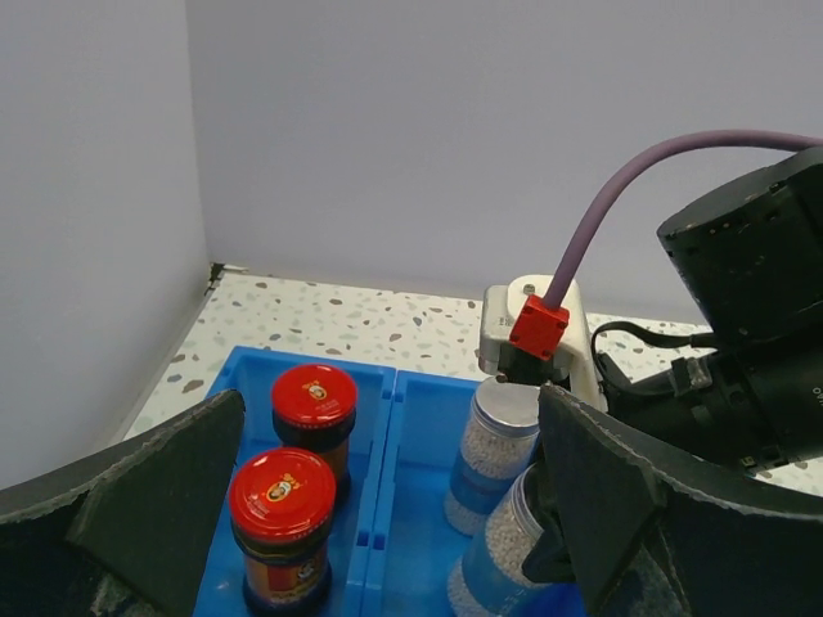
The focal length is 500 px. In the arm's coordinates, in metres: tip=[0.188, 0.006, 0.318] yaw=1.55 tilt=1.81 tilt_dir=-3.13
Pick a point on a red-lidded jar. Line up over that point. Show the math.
Red-lidded jar: pixel (280, 494)
Where the gripper would land: below the picture
Gap right in the picture ~ -0.055 m
Gap up in the picture ~ 0.086 m
Picture right, in the arm's axes = (cos(yaw), sin(yaw)) = (cos(1.55), sin(1.55)) = (0.021, 1.000)
Picture up, in the arm's axes = (-sin(yaw), cos(yaw)) = (-1.000, 0.021)
Move = gap right * picture right + gap up * picture up = -0.055 * (0.021, 1.000) + 0.086 * (-1.000, 0.021) = (-0.087, -0.053) m
New position = tip + move = (0.188, 0.006) + (-0.087, -0.053) = (0.101, -0.047) m
Length of the move = sqrt((-0.087)**2 + (-0.053)**2) = 0.102 m
Lined up before moving (within 0.02 m)? 0.102 >= 0.02, so no
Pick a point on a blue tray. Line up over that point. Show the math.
Blue tray: pixel (250, 372)
Where the gripper would land: below the picture
Gap right in the picture ~ -0.118 m
Gap up in the picture ~ 0.245 m
Picture right, in the arm's axes = (cos(yaw), sin(yaw)) = (cos(1.55), sin(1.55)) = (0.021, 1.000)
Picture up, in the arm's axes = (-sin(yaw), cos(yaw)) = (-1.000, 0.021)
Move = gap right * picture right + gap up * picture up = -0.118 * (0.021, 1.000) + 0.245 * (-1.000, 0.021) = (-0.247, -0.113) m
New position = tip + move = (0.188, 0.006) + (-0.247, -0.113) = (-0.059, -0.107) m
Length of the move = sqrt((-0.247)**2 + (-0.113)**2) = 0.272 m
Lined up before moving (within 0.02 m)? 0.272 >= 0.02, so no
